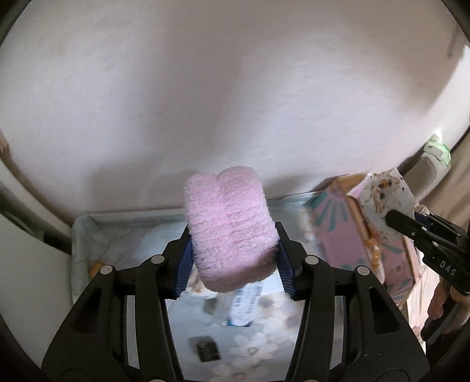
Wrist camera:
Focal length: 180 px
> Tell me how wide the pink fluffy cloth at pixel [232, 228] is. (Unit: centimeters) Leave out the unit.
5.0
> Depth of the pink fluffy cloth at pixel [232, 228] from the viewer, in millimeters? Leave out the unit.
102
